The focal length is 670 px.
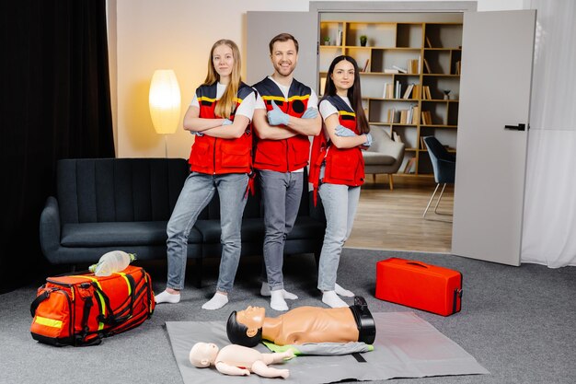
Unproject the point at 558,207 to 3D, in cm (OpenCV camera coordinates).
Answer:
(207, 12, 512)

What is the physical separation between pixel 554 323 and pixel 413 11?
2791mm

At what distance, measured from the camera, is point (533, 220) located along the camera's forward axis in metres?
5.21

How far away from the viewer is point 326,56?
33.0 feet

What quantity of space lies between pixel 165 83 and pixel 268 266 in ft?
7.05

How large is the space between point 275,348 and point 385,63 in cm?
771

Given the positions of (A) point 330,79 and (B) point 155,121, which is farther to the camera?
(B) point 155,121

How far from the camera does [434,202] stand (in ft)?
26.7

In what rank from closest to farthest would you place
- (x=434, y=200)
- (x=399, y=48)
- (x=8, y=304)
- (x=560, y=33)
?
(x=8, y=304) → (x=560, y=33) → (x=434, y=200) → (x=399, y=48)

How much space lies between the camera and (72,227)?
415cm

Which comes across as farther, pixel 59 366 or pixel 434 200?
pixel 434 200

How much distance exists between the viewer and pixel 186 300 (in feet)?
12.8

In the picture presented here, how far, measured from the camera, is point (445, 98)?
1002 cm

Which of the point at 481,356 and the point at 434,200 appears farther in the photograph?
the point at 434,200

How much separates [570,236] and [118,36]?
395 cm

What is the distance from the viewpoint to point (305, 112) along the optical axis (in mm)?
3668

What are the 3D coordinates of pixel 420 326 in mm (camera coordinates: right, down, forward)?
(686, 698, 3461)

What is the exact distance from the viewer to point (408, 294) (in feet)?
12.7

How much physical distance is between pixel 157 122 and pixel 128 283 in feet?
7.46

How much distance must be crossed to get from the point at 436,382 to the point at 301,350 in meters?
0.61

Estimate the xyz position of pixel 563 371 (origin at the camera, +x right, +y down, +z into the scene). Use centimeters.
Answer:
(122, 80, 296)

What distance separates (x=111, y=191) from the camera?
447cm

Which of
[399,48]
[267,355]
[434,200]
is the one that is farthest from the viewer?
[399,48]
